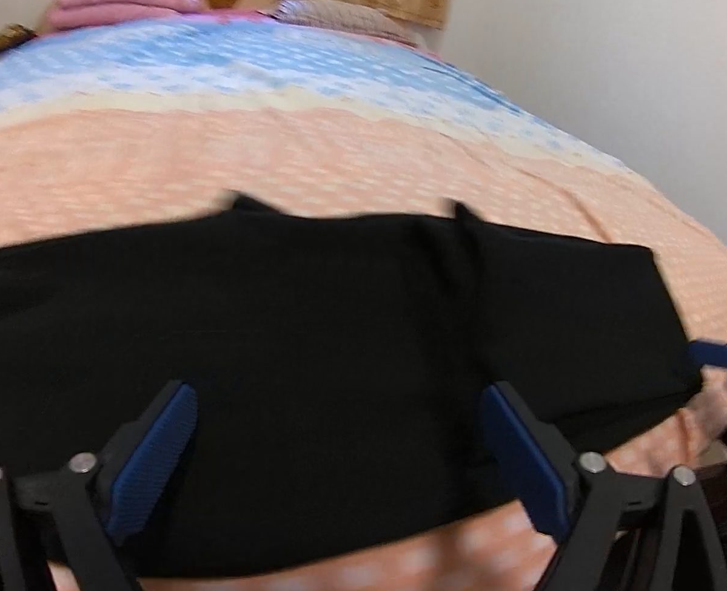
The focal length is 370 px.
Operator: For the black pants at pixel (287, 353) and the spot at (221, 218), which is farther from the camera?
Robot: the spot at (221, 218)
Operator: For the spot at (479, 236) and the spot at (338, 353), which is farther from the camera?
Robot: the spot at (479, 236)
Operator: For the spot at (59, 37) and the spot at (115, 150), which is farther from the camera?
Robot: the spot at (59, 37)
